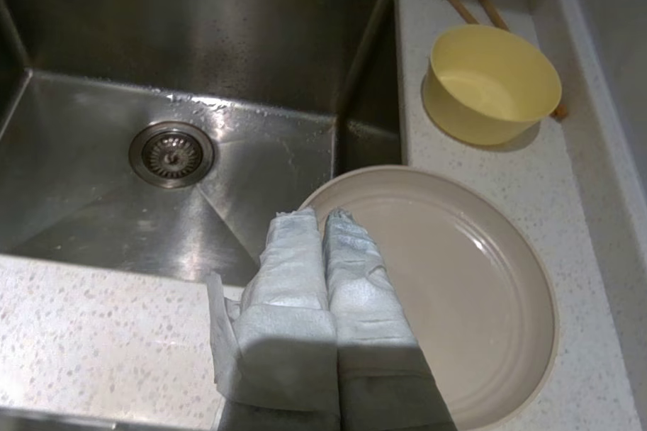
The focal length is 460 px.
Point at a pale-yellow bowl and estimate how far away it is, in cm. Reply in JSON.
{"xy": [490, 84], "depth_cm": 44.6}
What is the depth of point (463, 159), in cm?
40.7
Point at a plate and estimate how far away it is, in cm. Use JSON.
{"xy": [462, 261], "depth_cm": 35.4}
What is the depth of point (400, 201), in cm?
36.6
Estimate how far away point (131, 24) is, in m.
0.598
